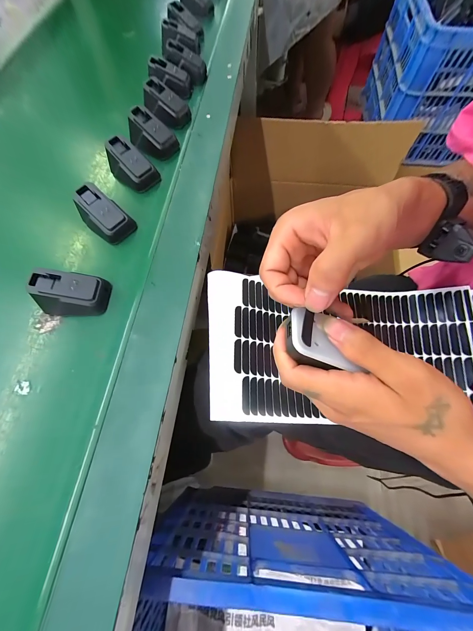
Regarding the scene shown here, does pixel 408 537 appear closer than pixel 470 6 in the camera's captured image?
Yes

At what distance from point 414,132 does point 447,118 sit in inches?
4.90

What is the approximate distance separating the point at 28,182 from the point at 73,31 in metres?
0.666

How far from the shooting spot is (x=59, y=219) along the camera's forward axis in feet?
4.802

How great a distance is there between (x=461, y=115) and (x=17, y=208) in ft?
5.640

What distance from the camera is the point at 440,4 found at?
0.618m

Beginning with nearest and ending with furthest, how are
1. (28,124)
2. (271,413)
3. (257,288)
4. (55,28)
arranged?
1. (271,413)
2. (257,288)
3. (55,28)
4. (28,124)

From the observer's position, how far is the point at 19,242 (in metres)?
1.403

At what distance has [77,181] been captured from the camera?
133.1 centimetres

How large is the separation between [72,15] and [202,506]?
1410 millimetres

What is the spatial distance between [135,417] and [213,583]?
0.635ft

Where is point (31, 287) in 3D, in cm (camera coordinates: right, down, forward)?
(-20.0, -2.7, 24.1)

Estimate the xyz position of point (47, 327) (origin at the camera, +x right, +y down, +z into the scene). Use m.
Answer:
(-0.205, 0.013, 0.268)

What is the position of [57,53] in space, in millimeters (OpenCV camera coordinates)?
(-604, -886, 837)

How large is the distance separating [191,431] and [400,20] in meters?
1.132

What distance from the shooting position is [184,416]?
1.828 feet

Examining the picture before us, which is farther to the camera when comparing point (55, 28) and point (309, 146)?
point (55, 28)

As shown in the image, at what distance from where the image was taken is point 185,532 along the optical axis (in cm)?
38.5

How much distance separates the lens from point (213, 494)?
0.572m

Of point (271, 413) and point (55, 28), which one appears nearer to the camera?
point (271, 413)

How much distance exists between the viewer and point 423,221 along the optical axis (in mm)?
227

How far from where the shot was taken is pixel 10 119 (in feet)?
2.898

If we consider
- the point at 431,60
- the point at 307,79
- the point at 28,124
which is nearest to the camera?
the point at 431,60
